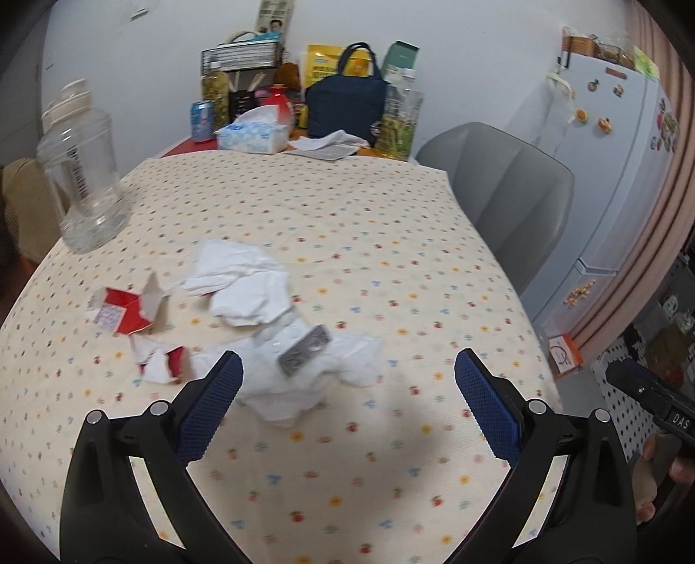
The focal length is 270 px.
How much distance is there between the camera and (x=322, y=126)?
1.928 feet

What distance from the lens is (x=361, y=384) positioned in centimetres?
18.3

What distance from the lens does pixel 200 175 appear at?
40.0cm

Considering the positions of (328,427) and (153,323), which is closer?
(328,427)

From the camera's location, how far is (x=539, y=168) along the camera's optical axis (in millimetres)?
506

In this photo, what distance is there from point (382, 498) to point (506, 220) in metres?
0.67

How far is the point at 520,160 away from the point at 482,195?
15.8cm

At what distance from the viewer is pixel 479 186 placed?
2.134 ft

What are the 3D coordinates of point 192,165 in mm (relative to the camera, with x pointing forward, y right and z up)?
(436, -311, 226)

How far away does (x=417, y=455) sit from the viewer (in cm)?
14.6

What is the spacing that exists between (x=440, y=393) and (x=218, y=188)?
0.40m

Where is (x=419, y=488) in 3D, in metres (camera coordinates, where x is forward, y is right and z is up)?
(0.128, 0.047, -0.137)

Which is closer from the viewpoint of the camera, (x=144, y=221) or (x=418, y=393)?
(x=418, y=393)

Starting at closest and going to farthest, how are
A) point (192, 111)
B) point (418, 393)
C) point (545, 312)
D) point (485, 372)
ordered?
point (485, 372)
point (418, 393)
point (192, 111)
point (545, 312)

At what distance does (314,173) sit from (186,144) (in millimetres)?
427

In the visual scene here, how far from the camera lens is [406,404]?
0.574ft

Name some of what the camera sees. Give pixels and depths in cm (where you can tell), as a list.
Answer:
- spotted tablecloth [348, 243]: 30.5 cm
- clear jar [83, 174]
- crumpled tissues [304, 373]: 16.6 cm

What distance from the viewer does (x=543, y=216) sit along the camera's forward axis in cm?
47.6
